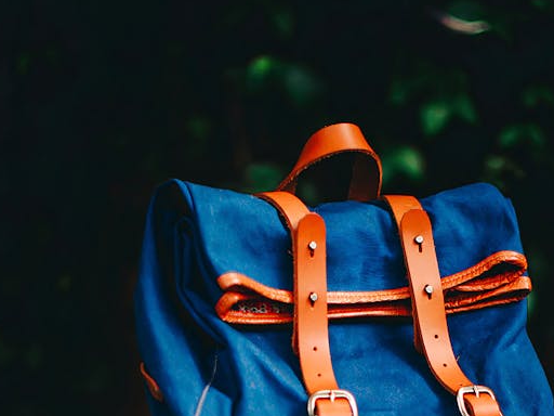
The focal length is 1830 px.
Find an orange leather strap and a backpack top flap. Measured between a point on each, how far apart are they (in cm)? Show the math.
Orange leather strap: at (317, 355), depth: about 133.9 cm
Backpack top flap: at (354, 252), depth: about 138.5 cm
Difference across the image: about 8.5 cm
Depth difference = 138.5 - 133.9 = 4.6 cm
Total distance = sqrt(difference across the image^2 + depth difference^2) = sqrt(8.5^2 + 4.6^2) = 9.7 cm
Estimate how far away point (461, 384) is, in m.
1.355
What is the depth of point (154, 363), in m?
1.343
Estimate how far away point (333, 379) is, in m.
1.330
